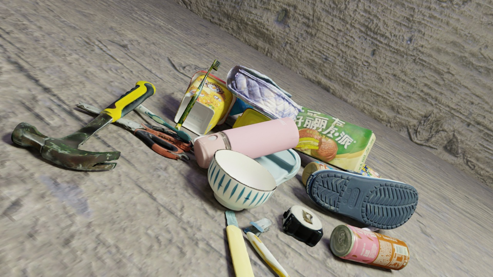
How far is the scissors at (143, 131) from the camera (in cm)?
63.9
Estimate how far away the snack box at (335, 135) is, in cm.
91.7
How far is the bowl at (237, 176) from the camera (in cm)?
58.9
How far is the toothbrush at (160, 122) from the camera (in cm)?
70.0
